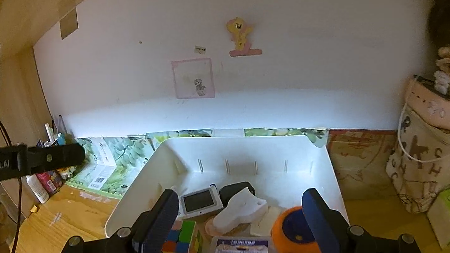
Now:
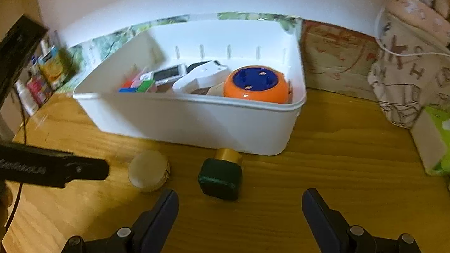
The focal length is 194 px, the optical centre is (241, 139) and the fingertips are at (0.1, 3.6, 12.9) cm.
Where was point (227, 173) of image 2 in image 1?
out of view
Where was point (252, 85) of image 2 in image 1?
[302, 234]
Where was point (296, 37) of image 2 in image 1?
[326, 151]
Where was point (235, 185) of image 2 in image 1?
out of view
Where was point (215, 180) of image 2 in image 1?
out of view
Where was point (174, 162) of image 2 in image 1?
out of view
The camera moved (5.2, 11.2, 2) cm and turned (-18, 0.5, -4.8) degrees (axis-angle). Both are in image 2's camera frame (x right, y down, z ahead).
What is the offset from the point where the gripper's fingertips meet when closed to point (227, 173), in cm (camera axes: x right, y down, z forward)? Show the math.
Same point in image 1: out of view, so can't triangulate
Depth: about 17.2 cm
Right of the camera = (x - centre x) * depth / focal length = (227 - 241) * 17.2 / 194 = -1.2 cm
Down from the camera = (y - centre y) * depth / focal length = (173 - 139) * 17.2 / 194 = 3.0 cm
Offset = (right, down, depth) - fingertips = (-1.2, 3.0, 17.2) - (0.1, 3.6, 12.9) = (-1.3, -0.6, 4.3) cm
Would the fingertips close on that exact spot? no
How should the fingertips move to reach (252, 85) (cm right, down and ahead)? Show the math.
Same point in image 1: (302, 234)
Lens distortion: too large to triangulate
Depth: about 21.0 cm
Right of the camera: about 1.3 cm
Down from the camera: about -6.0 cm
Offset = (right, down, depth) - fingertips = (1.3, -6.0, 21.0) - (0.1, 3.6, 12.9) = (1.2, -9.6, 8.1) cm
Would the fingertips close on that exact spot? no
